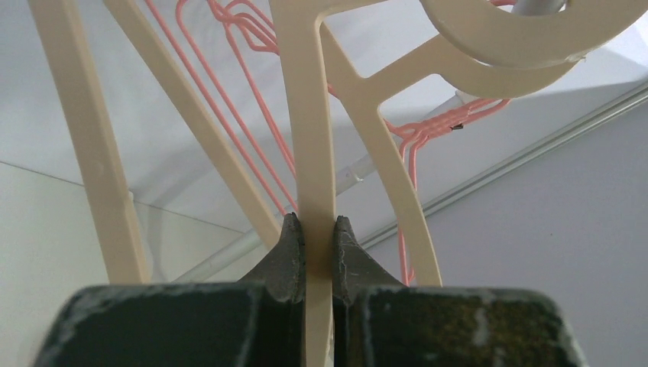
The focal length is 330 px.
Tell me how far into the scene pixel <536, 32> sits, measured from the camera. Roughly is fine. Tell me briefly. Somewhere near 122 millimeters.
Work out how far pixel <560, 213> is from pixel <297, 102>. Roughly is fine. Tell me briefly. ~856 millimeters
In three-dimensional space, how far apart are pixel <559, 92> and pixel <368, 118>? Roughly is fine. Tell me briefly. That's roughly 701 millimeters.
